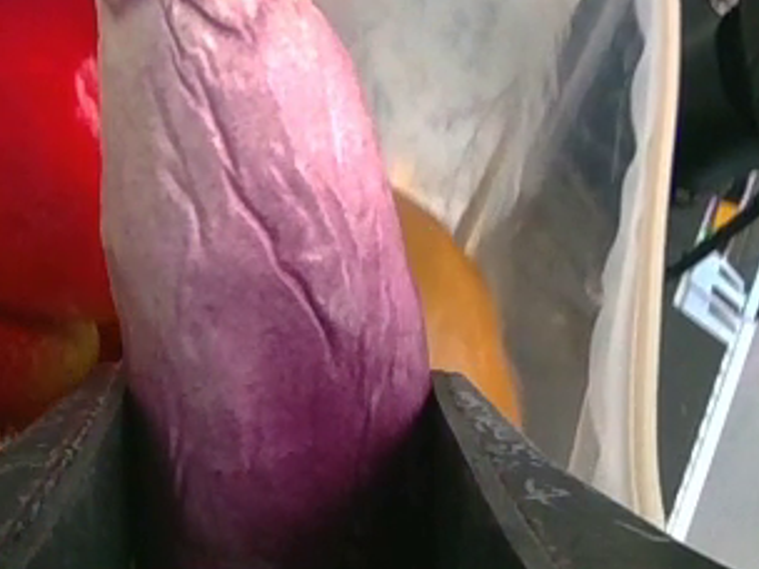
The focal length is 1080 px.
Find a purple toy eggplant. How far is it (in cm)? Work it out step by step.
Position in the image: (258, 273)
Opposite edges: (111, 253), (397, 228)
Apparent size = √((397 - 111)² + (253 - 228)²) = 287 px
Physical size ≈ 3.1 cm
Depth = focal length × physical size / apparent size = 1080 × 3.1 / 287 = 11.7 cm
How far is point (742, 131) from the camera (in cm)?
39.7
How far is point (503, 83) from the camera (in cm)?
43.5
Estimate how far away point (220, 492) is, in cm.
11.9
